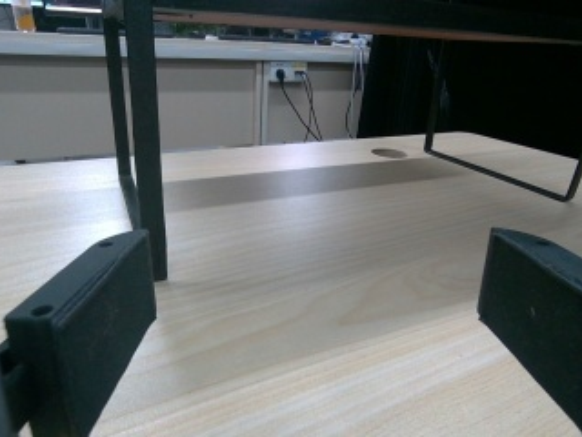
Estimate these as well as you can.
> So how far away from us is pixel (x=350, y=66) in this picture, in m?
It's roughly 1.600 m from the lens.
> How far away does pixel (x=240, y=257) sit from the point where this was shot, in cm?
21.9 cm or so.
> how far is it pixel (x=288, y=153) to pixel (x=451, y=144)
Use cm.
approx 23.1 cm
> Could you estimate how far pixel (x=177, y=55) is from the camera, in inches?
50.9 in.
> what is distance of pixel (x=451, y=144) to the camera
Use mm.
The depth is 518 mm.
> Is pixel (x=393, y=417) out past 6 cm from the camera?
Yes.
